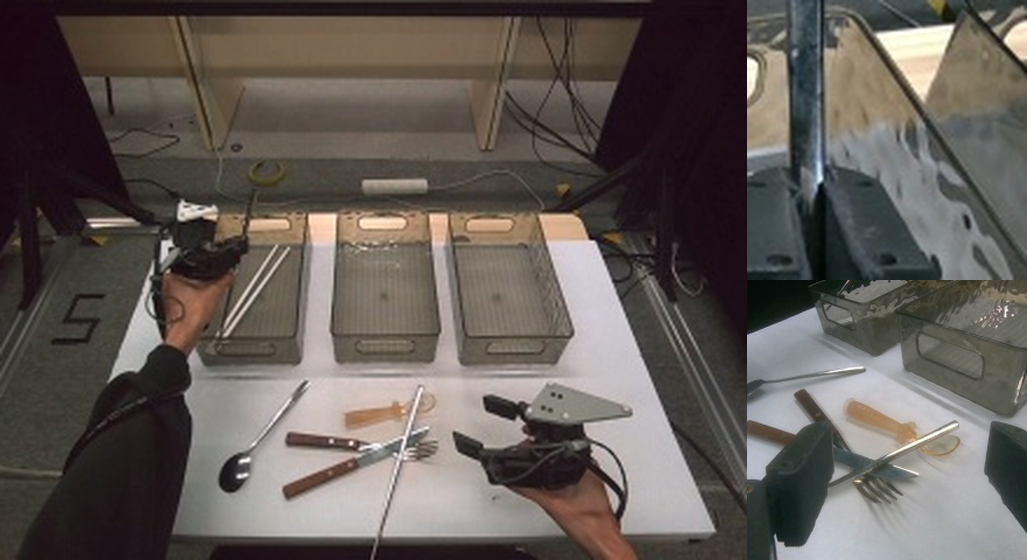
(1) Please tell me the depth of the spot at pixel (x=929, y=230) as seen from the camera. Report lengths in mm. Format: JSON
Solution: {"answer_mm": 223}
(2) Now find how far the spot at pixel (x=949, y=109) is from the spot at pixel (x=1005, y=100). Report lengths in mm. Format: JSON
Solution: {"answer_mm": 37}
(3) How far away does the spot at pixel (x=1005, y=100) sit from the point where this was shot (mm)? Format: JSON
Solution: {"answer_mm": 257}
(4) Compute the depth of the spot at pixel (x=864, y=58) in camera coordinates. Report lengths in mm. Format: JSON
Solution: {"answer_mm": 238}
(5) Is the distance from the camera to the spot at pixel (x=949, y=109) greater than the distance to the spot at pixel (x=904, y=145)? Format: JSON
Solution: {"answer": true}
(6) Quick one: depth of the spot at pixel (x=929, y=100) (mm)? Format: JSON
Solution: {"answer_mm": 302}
